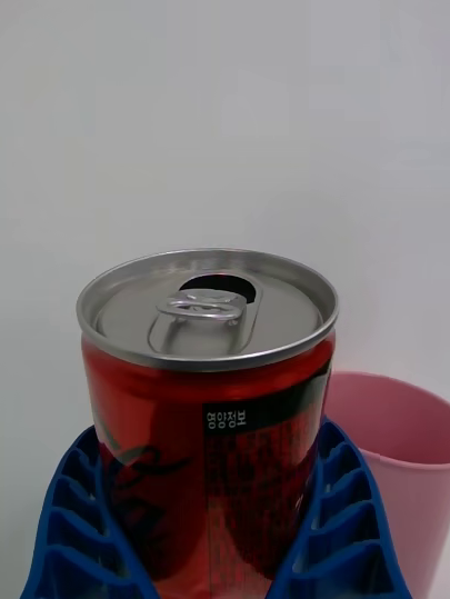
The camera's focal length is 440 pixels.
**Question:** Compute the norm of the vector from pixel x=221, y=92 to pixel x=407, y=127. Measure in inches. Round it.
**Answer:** 9

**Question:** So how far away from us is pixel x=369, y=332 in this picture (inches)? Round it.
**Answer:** 20

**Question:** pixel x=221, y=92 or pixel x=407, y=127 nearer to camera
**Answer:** pixel x=221, y=92

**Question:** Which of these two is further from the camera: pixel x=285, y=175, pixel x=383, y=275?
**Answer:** pixel x=383, y=275

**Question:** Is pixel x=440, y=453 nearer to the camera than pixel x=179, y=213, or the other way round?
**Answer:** pixel x=179, y=213

